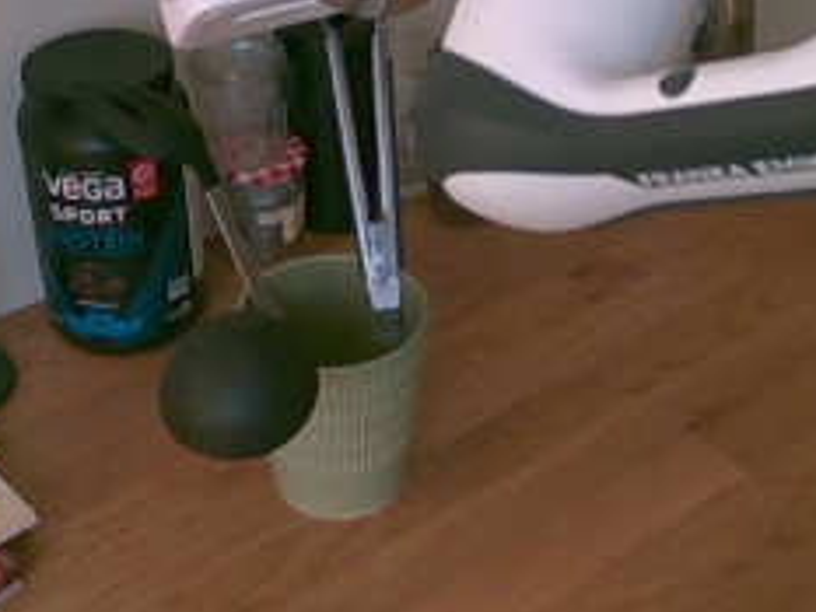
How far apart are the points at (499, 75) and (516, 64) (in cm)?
0.8
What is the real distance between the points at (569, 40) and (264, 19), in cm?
21.8
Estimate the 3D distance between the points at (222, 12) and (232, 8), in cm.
0.5
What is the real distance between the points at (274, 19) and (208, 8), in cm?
5.9
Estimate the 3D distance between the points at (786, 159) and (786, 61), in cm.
3.3
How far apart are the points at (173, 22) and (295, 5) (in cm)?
6.2
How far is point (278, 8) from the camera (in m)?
0.694
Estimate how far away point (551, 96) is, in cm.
52.1
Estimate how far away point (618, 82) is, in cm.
51.6
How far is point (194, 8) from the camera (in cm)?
65.8
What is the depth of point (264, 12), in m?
0.693
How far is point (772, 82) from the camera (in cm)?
46.4
